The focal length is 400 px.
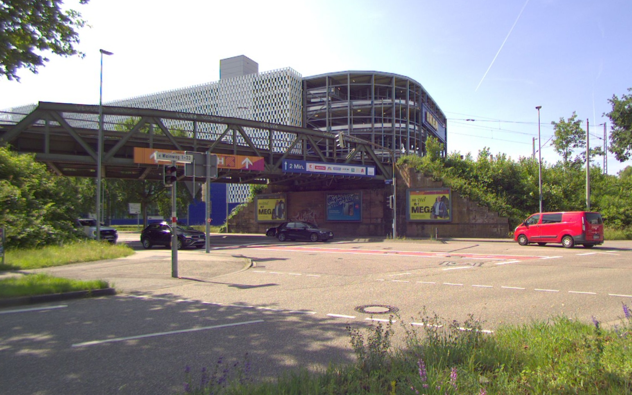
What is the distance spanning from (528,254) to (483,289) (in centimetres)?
917

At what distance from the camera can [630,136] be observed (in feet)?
157

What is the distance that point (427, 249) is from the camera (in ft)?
62.3

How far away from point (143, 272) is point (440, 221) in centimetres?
2744

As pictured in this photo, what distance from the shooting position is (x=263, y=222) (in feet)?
141

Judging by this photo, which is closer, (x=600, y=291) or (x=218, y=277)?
(x=600, y=291)

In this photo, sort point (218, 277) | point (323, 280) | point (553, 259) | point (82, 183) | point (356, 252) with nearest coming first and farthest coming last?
point (323, 280) → point (218, 277) → point (553, 259) → point (356, 252) → point (82, 183)

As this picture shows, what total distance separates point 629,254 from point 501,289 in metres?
11.4

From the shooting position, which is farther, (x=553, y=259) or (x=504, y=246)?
(x=504, y=246)

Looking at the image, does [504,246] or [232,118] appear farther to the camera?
[232,118]

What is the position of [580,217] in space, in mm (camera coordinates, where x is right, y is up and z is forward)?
(14055, -1041, 20646)

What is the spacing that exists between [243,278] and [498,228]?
27.1m

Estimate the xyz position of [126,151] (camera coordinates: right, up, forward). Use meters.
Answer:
(-13.04, 3.04, 28.84)

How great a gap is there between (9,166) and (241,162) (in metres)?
13.7

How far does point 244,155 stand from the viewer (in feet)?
102

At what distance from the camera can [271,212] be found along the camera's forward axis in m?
42.4

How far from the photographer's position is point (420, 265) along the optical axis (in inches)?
519

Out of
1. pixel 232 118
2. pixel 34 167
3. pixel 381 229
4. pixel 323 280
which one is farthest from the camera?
pixel 381 229

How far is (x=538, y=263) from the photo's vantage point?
13137 millimetres

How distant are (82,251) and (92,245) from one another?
1551 millimetres

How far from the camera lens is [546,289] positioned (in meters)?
8.26

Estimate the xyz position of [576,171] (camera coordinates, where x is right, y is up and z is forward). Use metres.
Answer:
(26.83, 2.63, 40.14)

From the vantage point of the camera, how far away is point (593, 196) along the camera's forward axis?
115 feet
